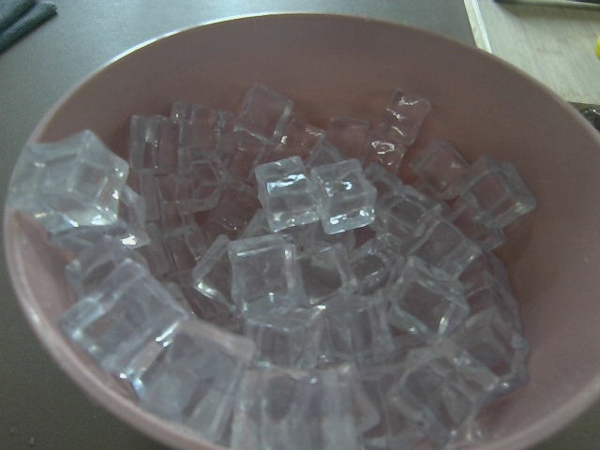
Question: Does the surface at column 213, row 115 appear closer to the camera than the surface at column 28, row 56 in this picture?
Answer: yes

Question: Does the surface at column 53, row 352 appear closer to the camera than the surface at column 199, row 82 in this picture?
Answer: yes

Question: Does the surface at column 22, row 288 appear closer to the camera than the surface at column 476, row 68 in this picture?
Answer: yes

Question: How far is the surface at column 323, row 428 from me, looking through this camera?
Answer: 10.0 centimetres

